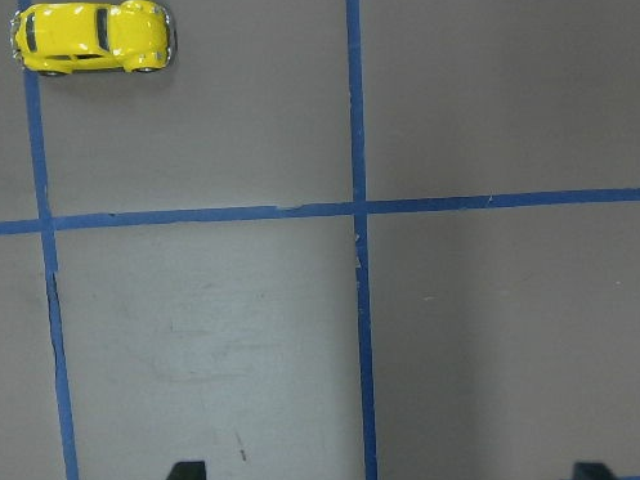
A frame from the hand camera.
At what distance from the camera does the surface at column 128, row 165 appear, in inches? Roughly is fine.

The camera is 18 inches from the surface at column 128, row 165.

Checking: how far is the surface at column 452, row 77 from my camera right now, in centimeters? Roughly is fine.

Around 44 centimeters.

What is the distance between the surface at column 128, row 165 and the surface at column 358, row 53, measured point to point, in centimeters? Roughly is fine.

Somewhere around 19 centimeters.

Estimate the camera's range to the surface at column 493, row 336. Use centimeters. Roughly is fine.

It's 46 centimeters away.

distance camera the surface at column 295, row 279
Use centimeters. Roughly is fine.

Somewhere near 46 centimeters.

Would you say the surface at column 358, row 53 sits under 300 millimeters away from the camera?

Nope

